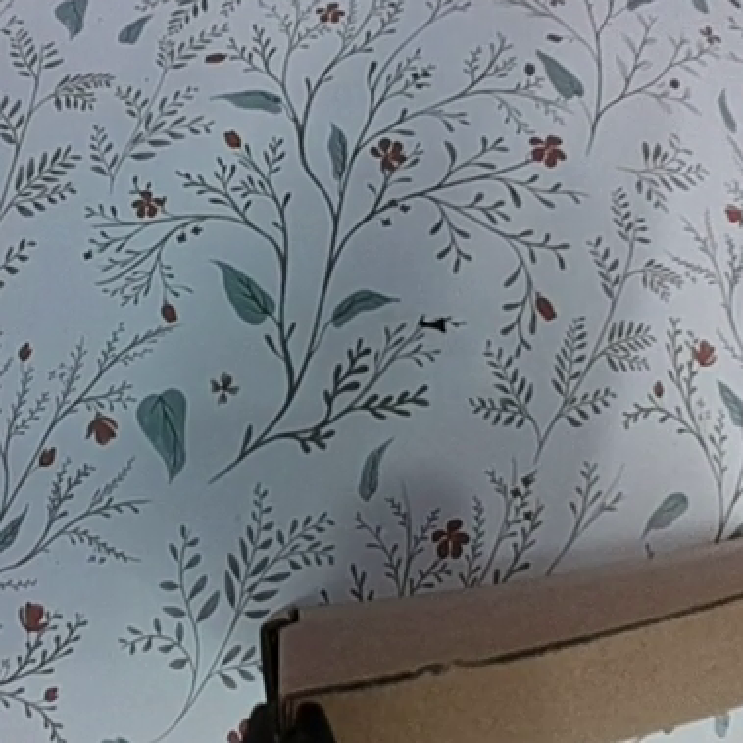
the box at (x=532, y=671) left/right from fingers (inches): 1.5 right
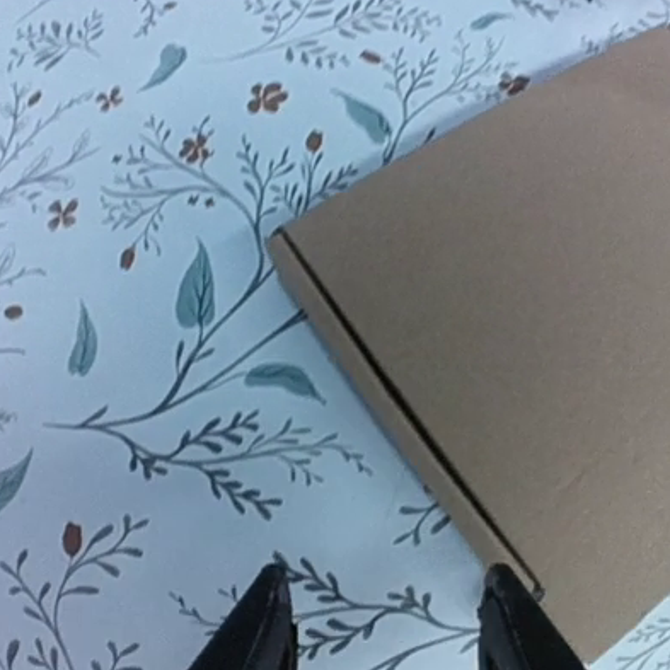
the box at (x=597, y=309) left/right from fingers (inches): 2.5 right
